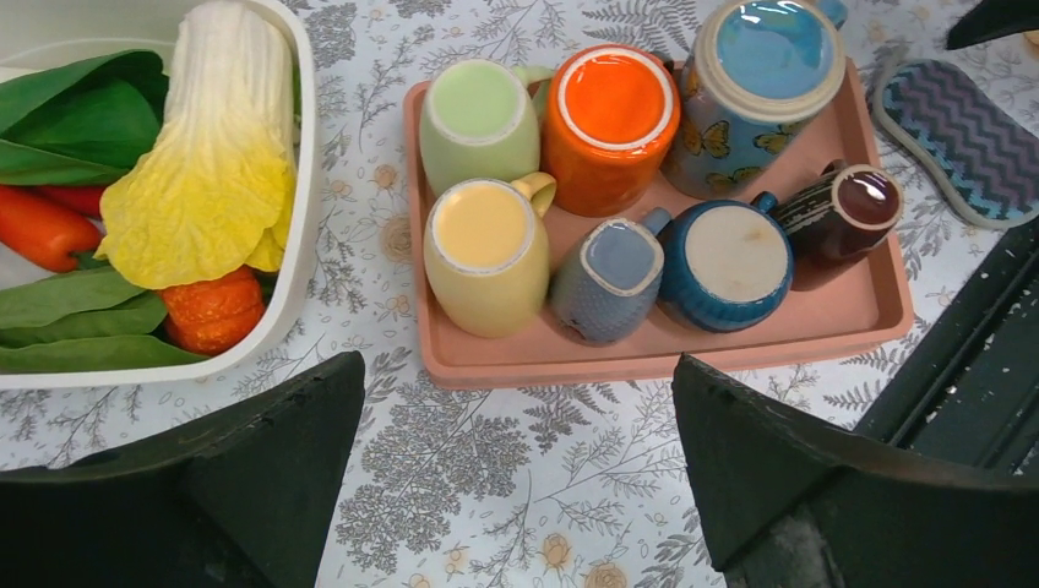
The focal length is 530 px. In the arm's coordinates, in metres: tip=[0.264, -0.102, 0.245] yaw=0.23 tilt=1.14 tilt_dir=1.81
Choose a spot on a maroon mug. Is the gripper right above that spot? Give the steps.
Maroon mug: pixel (838, 217)
Where the gripper would land: (524, 414)
Offset right in the picture ≈ 0.183 m
Offset up in the picture ≈ 0.105 m
Picture right, in the arm's axes = (cos(yaw), sin(yaw)) = (cos(0.23), sin(0.23)) = (0.974, 0.228)
Picture up, in the arm's axes = (-sin(yaw), cos(yaw)) = (-0.228, 0.974)
Move = offset right × picture right + offset up × picture up = 0.183 × (0.974, 0.228) + 0.105 × (-0.228, 0.974) = (0.154, 0.144) m
Target = tip + move = (0.264, -0.102) + (0.154, 0.144) = (0.418, 0.042) m
Distance to move = √(0.154² + 0.144²) = 0.211 m
Lined up (within 0.02 m)? 0.211 ≥ 0.02, so no
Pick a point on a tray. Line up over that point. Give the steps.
Tray: pixel (834, 321)
Where the gripper would land: (524, 414)
Offset right in the picture ≈ 0.221 m
Offset up in the picture ≈ 0.063 m
Picture right, in the arm's axes = (cos(yaw), sin(yaw)) = (cos(0.23), sin(0.23)) = (0.974, 0.228)
Picture up, in the arm's axes = (-sin(yaw), cos(yaw)) = (-0.228, 0.974)
Move = offset right × picture right + offset up × picture up = 0.221 × (0.974, 0.228) + 0.063 × (-0.228, 0.974) = (0.201, 0.112) m
Target = tip + move = (0.264, -0.102) + (0.201, 0.112) = (0.465, 0.010) m
Distance to move = √(0.201² + 0.112²) = 0.230 m
Lined up before the move (within 0.02 m)? 0.230 ≥ 0.02, so no
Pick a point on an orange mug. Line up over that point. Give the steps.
Orange mug: pixel (615, 107)
Where the gripper would land: (524, 414)
Offset right in the picture ≈ 0.057 m
Offset up in the picture ≈ 0.178 m
Picture right, in the arm's axes = (cos(yaw), sin(yaw)) = (cos(0.23), sin(0.23)) = (0.974, 0.228)
Picture up, in the arm's axes = (-sin(yaw), cos(yaw)) = (-0.228, 0.974)
Move = offset right × picture right + offset up × picture up = 0.057 × (0.974, 0.228) + 0.178 × (-0.228, 0.974) = (0.015, 0.186) m
Target = tip + move = (0.264, -0.102) + (0.015, 0.186) = (0.279, 0.084) m
Distance to move = √(0.015² + 0.186²) = 0.187 m
Lined up before the move (within 0.02 m)? 0.187 ≥ 0.02, so no
